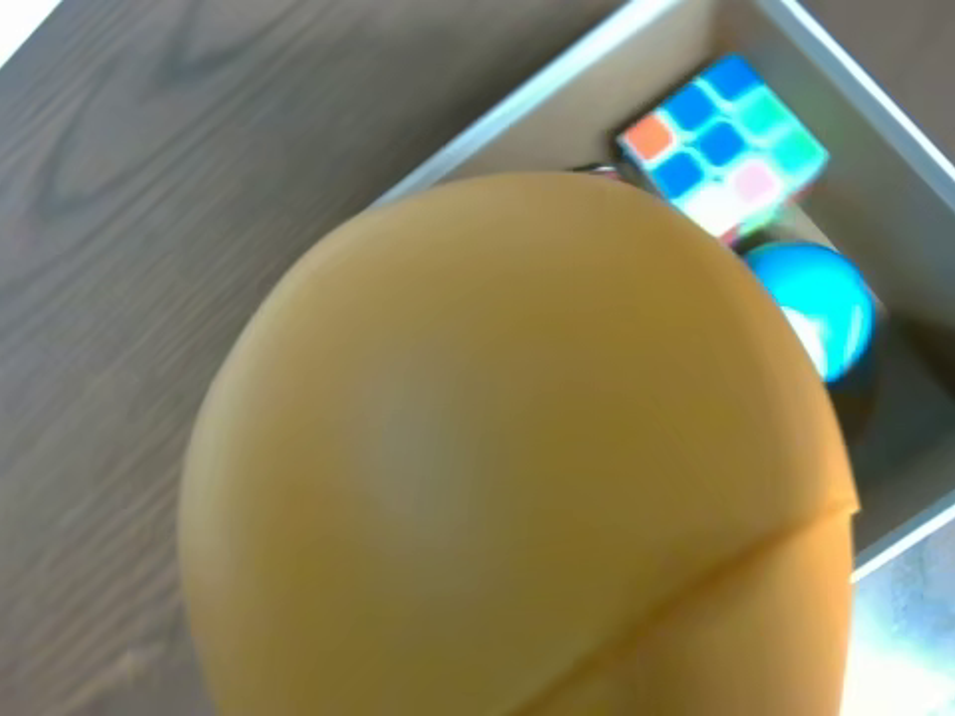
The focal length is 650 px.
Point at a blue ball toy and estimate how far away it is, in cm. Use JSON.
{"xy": [816, 287], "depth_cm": 24.9}
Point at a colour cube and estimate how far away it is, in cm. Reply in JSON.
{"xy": [729, 156], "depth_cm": 24.3}
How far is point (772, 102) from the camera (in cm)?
24.1
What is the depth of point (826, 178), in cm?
25.0
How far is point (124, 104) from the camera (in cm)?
38.0
